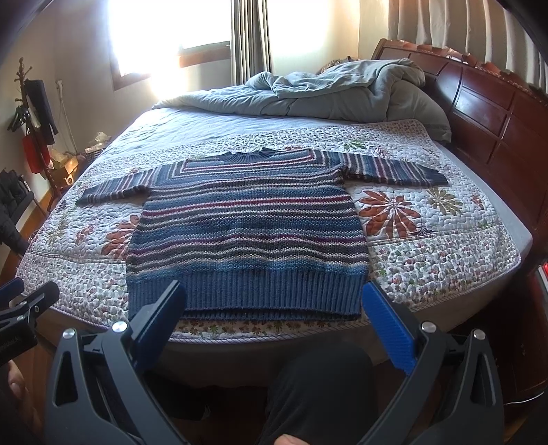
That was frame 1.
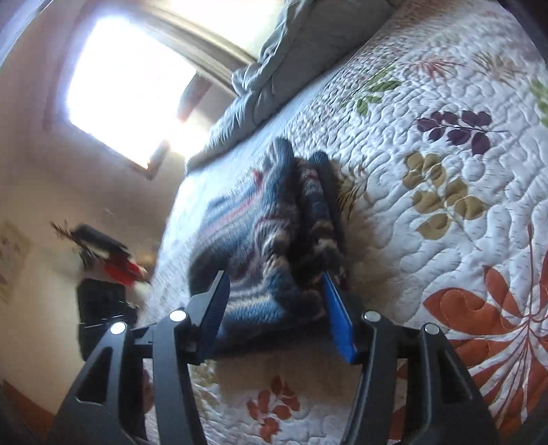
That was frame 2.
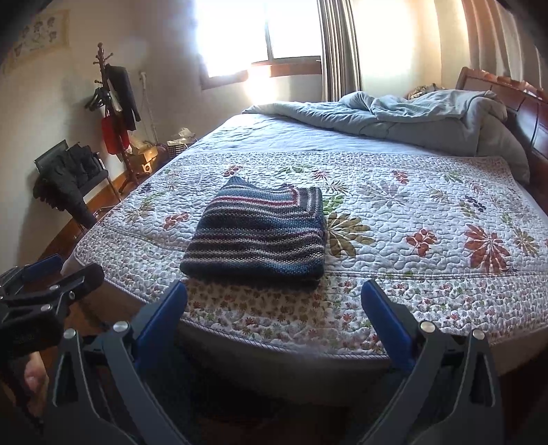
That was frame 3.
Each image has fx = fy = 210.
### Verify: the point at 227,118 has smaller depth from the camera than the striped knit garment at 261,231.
no

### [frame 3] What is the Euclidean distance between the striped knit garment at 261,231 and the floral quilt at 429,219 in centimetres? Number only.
41.5

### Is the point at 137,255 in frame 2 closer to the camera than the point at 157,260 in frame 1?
no

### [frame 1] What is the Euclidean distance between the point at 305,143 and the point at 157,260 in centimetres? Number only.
62.2

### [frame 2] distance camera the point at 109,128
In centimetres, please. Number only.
172.8

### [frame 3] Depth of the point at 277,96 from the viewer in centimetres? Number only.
198.7

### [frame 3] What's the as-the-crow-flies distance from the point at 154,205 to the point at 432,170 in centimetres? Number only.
101.2

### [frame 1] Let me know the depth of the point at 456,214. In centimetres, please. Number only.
42.3

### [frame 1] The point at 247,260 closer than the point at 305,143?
yes

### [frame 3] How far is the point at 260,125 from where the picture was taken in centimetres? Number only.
134.5

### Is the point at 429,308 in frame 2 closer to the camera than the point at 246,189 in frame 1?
yes

